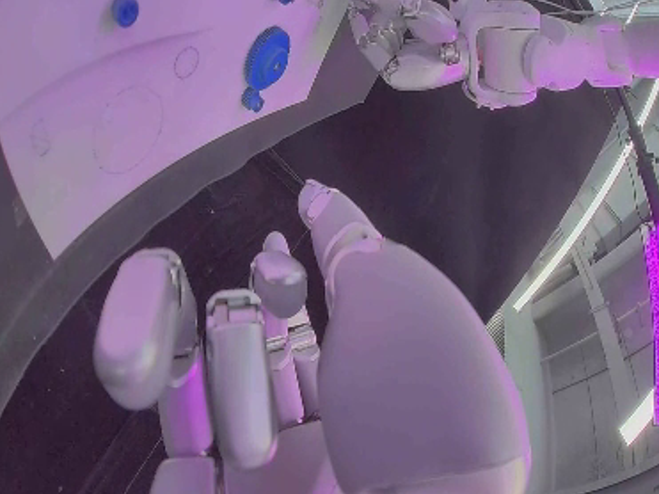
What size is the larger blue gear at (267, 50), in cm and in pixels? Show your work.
True size ~ 5.0 cm
Opposite edges: (267, 29), (267, 86)
Size in the image = 86 - 29 = 57 px
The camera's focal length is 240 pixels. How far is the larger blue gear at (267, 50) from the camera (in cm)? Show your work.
Depth = focal length * true size / size in the image = 240 * 5.0 / 57 = 21.1 cm
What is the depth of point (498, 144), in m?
0.822
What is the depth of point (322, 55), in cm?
31.4
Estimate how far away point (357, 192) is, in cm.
100.9
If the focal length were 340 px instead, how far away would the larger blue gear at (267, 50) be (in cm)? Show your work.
Depth = focal length * true size / size in the image = 340 * 5.0 / 57 = 29.8 cm
